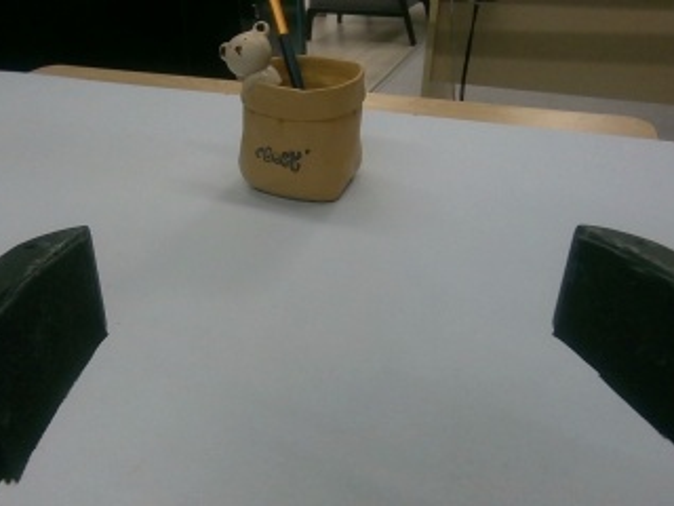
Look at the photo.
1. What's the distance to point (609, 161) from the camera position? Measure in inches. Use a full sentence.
Seen from the camera, point (609, 161) lies at a depth of 13.6 inches.
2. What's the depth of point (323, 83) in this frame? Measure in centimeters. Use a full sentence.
The z-distance from the camera to point (323, 83) is 31.6 centimeters.
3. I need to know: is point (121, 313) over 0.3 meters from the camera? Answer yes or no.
no
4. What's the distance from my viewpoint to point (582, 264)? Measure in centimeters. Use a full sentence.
Point (582, 264) appears at a camera distance of 7.9 centimeters.
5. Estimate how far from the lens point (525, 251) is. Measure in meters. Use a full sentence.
The depth of point (525, 251) is 0.262 meters.
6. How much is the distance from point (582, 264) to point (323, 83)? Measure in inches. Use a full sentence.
Point (323, 83) lies at a distance from point (582, 264) of about 10.6 inches.
